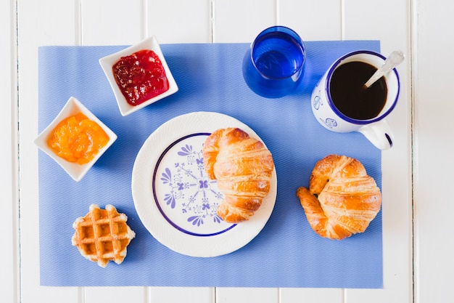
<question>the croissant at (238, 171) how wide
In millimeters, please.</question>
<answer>Edge to edge, the croissant at (238, 171) spans 78 millimeters.</answer>
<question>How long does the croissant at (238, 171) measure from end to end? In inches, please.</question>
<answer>In the real world, the longest dimension of the croissant at (238, 171) is about 4.3 inches.</answer>
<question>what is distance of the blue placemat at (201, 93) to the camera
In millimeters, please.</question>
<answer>The depth of the blue placemat at (201, 93) is 724 millimeters.</answer>
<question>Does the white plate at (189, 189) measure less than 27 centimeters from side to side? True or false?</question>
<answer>True.</answer>
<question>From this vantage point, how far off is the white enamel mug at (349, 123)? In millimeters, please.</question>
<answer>The distance from the camera to the white enamel mug at (349, 123) is 647 millimeters.</answer>
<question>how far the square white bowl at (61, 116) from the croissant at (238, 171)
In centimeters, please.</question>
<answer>Measured in 3D, the distance from the square white bowl at (61, 116) to the croissant at (238, 171) is 23.1 centimeters.</answer>
